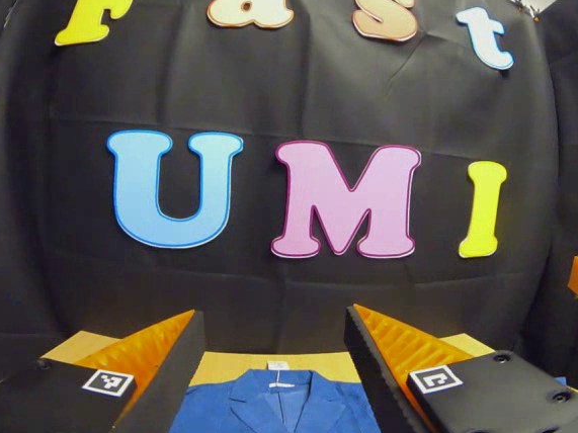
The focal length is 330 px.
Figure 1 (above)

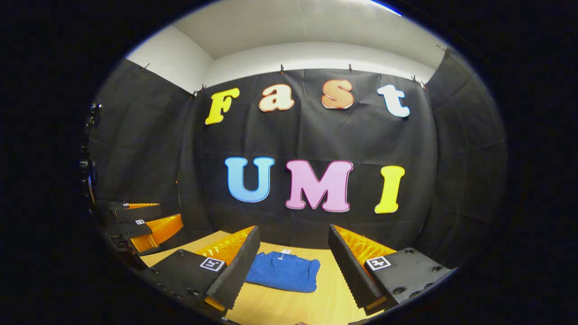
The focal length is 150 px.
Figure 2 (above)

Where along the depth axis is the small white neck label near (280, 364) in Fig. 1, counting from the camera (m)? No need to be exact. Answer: 0.73m
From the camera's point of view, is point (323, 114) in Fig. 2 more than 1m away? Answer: no
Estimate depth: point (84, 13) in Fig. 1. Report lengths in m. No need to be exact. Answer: 0.64m
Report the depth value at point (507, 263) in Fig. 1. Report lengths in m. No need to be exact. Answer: 0.81m
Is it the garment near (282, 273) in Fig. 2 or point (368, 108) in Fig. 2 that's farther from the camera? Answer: point (368, 108) in Fig. 2
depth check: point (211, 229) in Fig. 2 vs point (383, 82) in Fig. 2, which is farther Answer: point (211, 229) in Fig. 2
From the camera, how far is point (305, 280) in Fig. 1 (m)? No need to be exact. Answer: 0.79m
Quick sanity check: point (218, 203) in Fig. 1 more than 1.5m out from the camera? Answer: no
